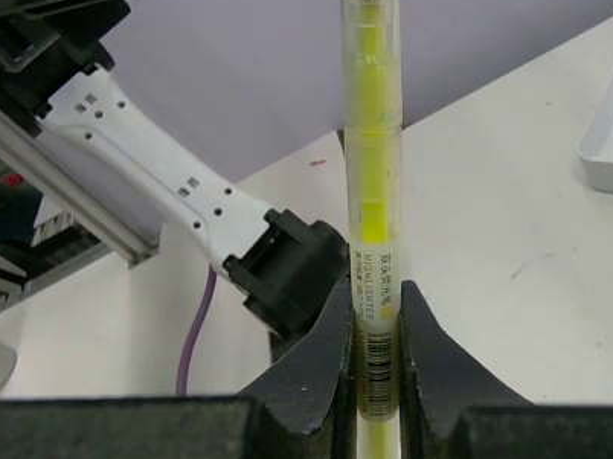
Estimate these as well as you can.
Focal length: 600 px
Question: Figure out whether the point at (298, 330) or the point at (17, 232) is nearer the camera.
Answer: The point at (298, 330), by the look of it.

Question: How far is the point at (224, 199) from where the picture was taken?
Answer: It's roughly 18.2 inches from the lens.

Question: From the point at (224, 199), how far is the point at (298, 330)?
Answer: That's roughly 4.5 inches.

